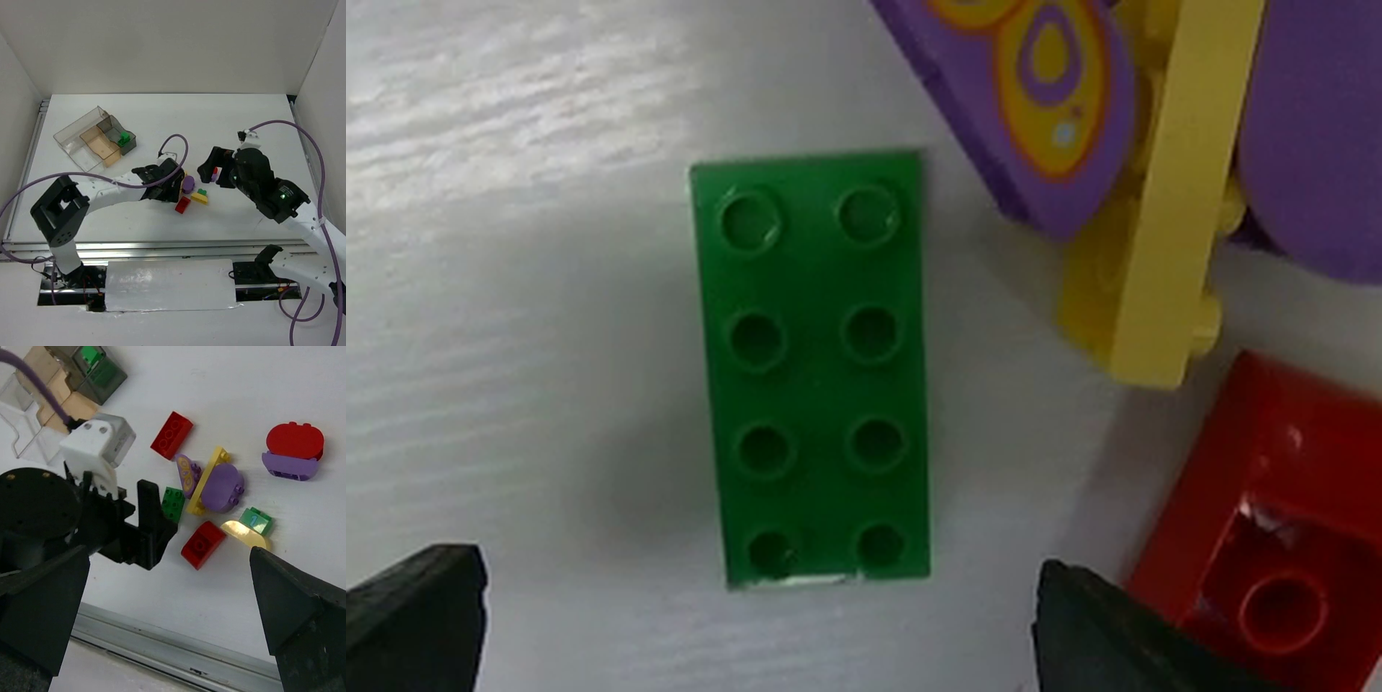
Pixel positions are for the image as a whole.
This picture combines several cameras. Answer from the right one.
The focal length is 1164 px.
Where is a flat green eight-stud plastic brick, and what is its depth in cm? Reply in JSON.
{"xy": [807, 367], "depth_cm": 16.6}
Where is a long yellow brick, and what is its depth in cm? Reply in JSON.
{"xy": [1197, 89], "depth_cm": 13.5}
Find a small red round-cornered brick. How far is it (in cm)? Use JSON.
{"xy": [1292, 533], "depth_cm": 16.4}
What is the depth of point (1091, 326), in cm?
15.4
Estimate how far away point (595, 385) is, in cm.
17.6
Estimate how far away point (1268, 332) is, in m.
0.175
